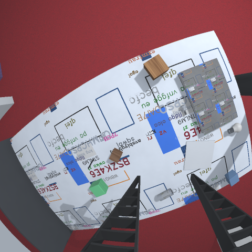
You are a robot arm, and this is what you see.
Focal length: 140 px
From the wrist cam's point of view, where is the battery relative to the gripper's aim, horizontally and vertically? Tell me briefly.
48 mm right and 228 mm down, roughly.

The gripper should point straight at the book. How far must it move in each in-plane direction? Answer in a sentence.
Slide 159 mm right and 91 mm up.

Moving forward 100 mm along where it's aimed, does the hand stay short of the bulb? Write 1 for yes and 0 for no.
1

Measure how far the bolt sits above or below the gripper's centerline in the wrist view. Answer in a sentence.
Moving 48 mm up aligns it.

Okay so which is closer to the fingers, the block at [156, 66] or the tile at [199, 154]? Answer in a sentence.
The block is nearest.

